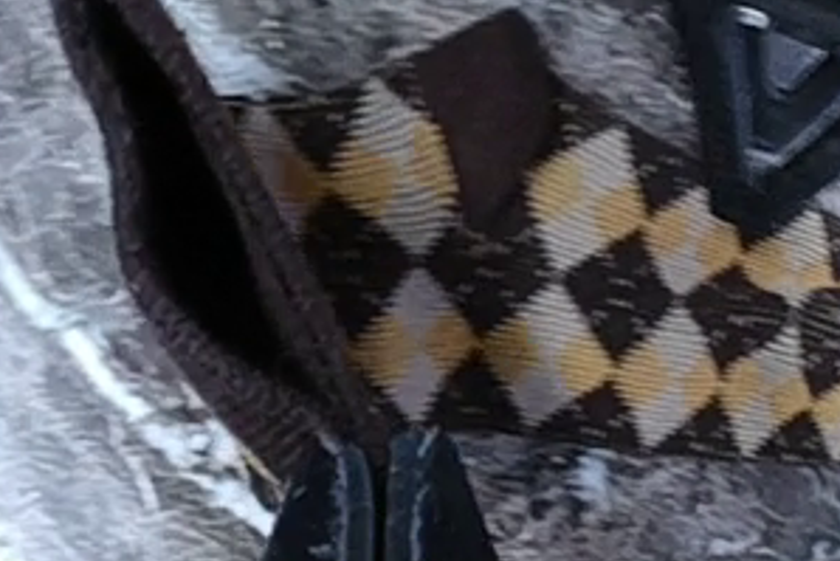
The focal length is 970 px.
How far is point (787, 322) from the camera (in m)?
0.21
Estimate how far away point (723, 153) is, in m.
0.20
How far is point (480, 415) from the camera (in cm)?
20.6
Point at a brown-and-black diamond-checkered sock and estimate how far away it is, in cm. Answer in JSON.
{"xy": [508, 260], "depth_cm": 20.7}
